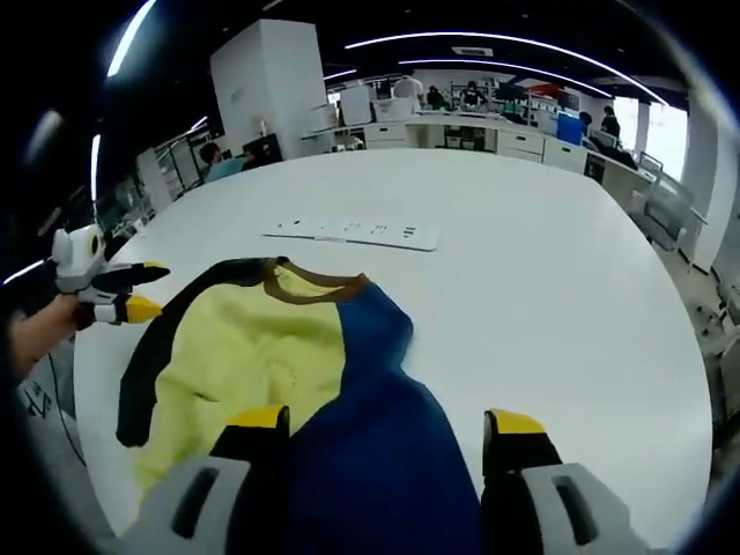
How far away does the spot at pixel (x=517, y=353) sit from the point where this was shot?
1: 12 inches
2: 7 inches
2
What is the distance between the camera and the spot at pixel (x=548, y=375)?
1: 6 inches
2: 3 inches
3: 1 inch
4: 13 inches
1
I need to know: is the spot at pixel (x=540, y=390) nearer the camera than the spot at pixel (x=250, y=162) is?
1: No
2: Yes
2
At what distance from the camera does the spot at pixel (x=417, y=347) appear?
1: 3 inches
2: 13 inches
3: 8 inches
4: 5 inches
3
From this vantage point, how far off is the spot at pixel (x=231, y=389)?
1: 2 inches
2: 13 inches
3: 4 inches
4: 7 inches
4
